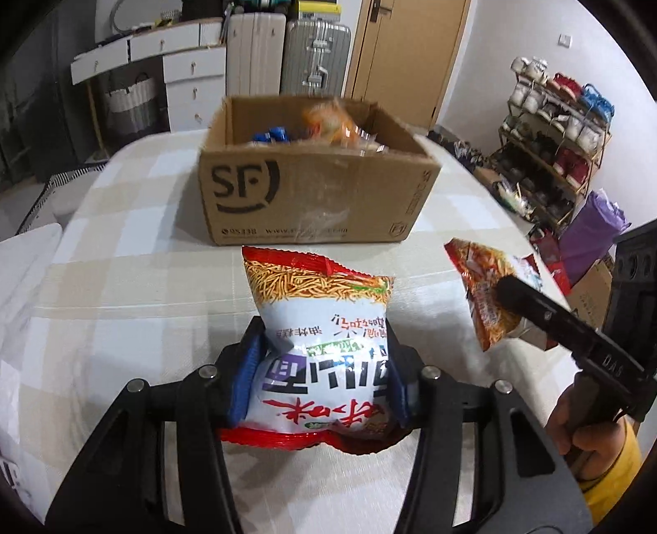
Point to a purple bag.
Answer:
(592, 233)

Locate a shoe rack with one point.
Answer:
(551, 133)

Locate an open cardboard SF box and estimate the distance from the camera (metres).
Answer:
(310, 188), 0.217 metres

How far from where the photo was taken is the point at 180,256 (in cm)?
24.7

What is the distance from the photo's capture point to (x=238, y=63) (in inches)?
41.99

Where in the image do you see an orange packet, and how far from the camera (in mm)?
(327, 120), 251 mm

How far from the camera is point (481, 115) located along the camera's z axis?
1.931m

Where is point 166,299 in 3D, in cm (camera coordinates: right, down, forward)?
(-15.8, 3.4, 21.5)

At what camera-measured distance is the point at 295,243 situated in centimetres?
27.5

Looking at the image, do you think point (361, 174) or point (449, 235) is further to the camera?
point (449, 235)

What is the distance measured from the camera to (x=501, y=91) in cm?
157.7

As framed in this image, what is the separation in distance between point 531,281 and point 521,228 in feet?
3.599

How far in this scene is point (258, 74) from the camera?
45.81 inches

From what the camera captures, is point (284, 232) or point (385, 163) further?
point (284, 232)

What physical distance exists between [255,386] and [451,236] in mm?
357

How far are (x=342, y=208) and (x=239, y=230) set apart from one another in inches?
4.12

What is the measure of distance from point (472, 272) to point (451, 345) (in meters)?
0.106

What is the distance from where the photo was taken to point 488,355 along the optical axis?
0.754 feet

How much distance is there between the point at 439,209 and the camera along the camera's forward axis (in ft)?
1.298

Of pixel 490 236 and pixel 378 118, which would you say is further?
pixel 490 236

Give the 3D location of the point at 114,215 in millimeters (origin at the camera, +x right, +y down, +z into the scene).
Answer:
(-307, -71, 268)
